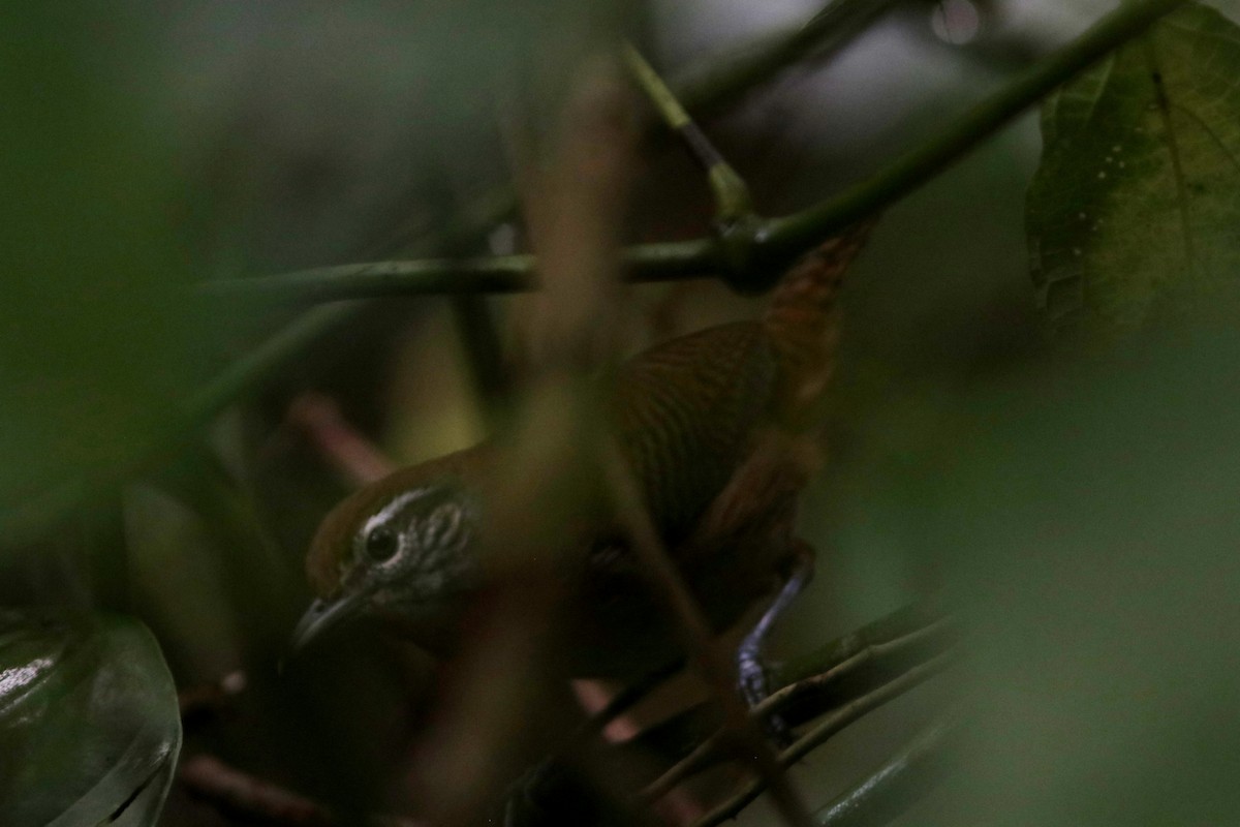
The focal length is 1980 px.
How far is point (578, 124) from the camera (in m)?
0.223
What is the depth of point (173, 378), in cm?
18.8
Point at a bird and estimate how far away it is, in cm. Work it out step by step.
Location: (684, 468)
Endpoints: (298, 647), (824, 399)
Apparent size = √((824 − 298)² + (647 − 399)²) = 582 px
Physical size ≈ 10.5 cm
Depth = focal length × physical size ÷ apparent size = 1980 × 10.5 ÷ 582 = 35.7 cm
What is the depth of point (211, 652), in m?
0.369
